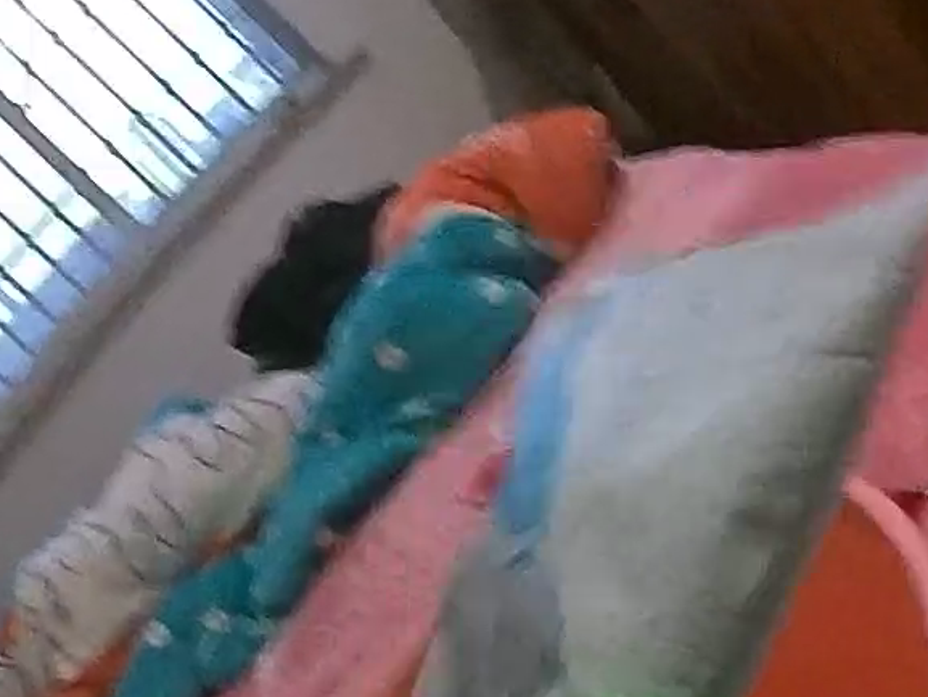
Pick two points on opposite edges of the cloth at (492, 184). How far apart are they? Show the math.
Physical size ~ 25.7 cm
Opposite edges: (407, 184), (615, 184)
Size in pixels = 615 - 407 = 208 px
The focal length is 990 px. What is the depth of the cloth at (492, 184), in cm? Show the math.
Depth = focal length * physical size / size in pixels = 990 * 25.7 / 208 = 122.3 cm
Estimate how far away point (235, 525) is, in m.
1.221
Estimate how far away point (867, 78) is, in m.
1.721
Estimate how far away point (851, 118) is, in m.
1.809
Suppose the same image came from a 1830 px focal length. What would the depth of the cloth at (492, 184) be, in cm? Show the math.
Depth = focal length * physical size / size in pixels = 1830 * 25.7 / 208 = 226.1 cm
